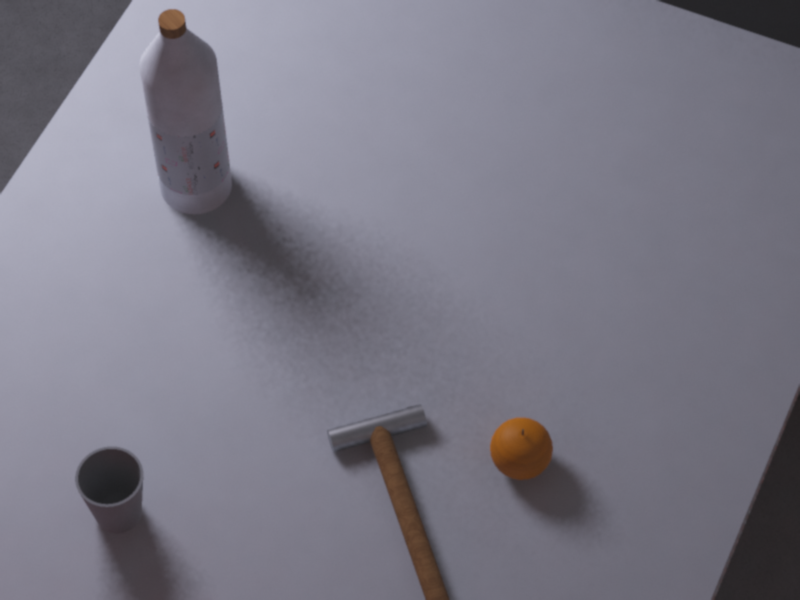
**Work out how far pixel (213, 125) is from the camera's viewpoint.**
8.1 ft.

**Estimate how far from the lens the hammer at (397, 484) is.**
7.8 ft.

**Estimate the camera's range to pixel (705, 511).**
7.8 ft.

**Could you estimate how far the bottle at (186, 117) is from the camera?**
8.0 ft.

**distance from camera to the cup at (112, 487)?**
7.8 ft.

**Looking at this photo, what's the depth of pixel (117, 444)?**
8.0 ft.

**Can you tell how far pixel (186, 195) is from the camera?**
8.4 ft.

